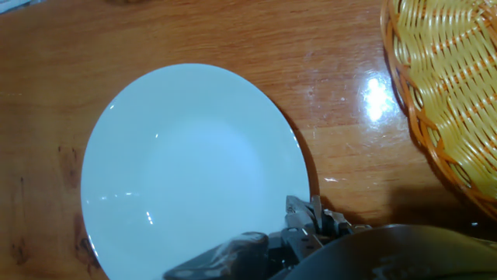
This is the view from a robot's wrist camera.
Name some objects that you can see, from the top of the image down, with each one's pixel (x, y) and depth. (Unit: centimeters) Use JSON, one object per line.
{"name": "yellow wicker basket", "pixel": [442, 54], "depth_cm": 23.1}
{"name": "white plate", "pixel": [185, 160], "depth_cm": 31.0}

